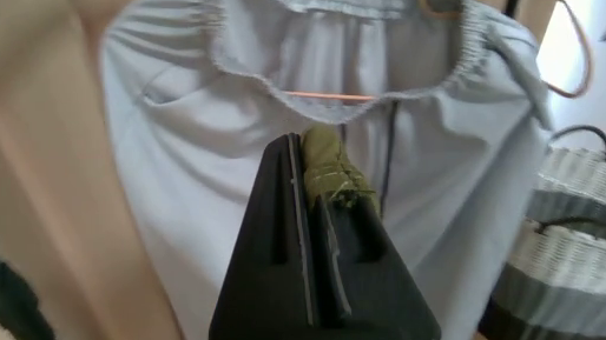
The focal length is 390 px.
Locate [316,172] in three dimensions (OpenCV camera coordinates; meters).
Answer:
(0.003, 0.001, 0.108)

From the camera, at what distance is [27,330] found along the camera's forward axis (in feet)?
0.978

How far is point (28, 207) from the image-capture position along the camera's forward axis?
49.2cm

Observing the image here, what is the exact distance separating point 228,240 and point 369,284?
430 mm

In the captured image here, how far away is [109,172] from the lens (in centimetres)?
47.3

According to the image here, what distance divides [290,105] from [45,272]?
0.467 meters

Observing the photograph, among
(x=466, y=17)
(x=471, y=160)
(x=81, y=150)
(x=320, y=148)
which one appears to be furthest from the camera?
(x=81, y=150)

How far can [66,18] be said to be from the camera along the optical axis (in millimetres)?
361

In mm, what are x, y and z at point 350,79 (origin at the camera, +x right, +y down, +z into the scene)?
(43, -87, 374)

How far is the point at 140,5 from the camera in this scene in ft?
1.140

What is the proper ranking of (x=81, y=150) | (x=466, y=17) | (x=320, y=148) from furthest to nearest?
(x=81, y=150), (x=466, y=17), (x=320, y=148)

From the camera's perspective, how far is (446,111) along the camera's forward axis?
347mm

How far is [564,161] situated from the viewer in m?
1.032

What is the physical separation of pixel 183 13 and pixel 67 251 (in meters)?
0.430

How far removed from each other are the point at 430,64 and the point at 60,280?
597 mm

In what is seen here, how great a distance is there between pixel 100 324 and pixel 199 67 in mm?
554

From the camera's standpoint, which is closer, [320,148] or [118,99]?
[320,148]

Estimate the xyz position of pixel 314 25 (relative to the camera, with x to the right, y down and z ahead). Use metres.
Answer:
(0.008, -0.131, 0.350)

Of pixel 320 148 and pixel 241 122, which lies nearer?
pixel 320 148

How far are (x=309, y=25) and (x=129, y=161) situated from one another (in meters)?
0.260

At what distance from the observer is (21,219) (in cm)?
48.4

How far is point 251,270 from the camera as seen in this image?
0.082 metres
